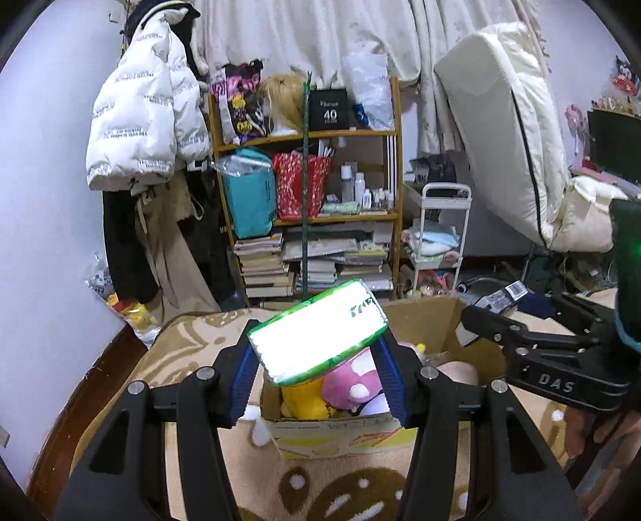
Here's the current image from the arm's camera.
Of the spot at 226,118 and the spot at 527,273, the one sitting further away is the spot at 527,273.
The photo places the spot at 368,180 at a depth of 1.082 meters.
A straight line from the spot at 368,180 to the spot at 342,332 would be 1.090 meters long.
